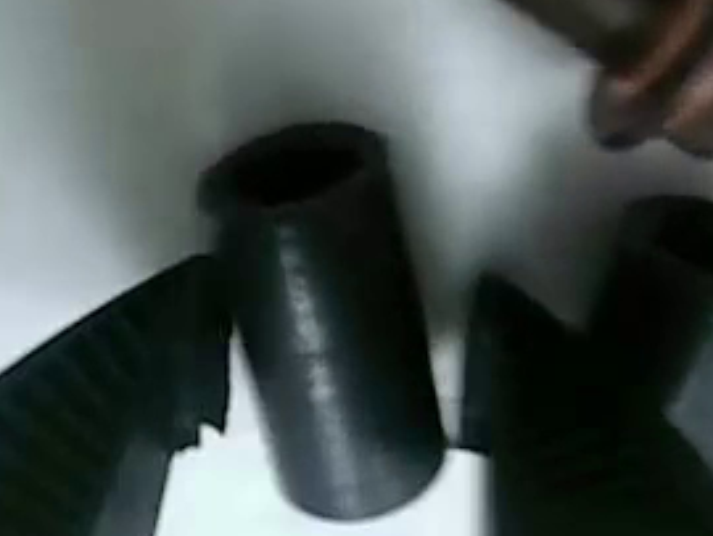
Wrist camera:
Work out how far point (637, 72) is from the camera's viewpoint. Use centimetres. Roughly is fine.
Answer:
Depth: 10 cm.
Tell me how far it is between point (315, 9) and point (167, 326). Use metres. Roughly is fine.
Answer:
That's roughly 0.03 m.
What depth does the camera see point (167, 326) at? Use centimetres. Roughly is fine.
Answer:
Maybe 11 cm.
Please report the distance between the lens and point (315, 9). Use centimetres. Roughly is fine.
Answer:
I'd estimate 10 cm.
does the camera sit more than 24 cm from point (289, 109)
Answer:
No.
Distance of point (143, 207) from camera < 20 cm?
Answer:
Yes.
